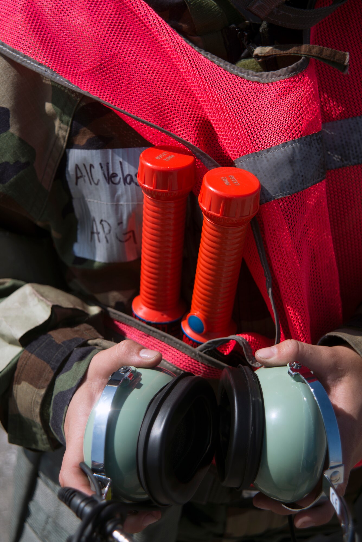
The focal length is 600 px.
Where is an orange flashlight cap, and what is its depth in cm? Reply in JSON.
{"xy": [230, 195], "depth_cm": 42.6}
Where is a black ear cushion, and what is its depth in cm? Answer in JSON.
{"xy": [177, 440], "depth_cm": 42.9}
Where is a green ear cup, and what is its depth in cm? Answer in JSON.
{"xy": [289, 437], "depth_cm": 39.7}
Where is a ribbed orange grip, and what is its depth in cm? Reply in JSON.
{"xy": [163, 234], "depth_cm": 49.2}
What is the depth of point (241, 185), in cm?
43.6
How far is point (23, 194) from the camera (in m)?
0.526
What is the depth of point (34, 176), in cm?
52.7
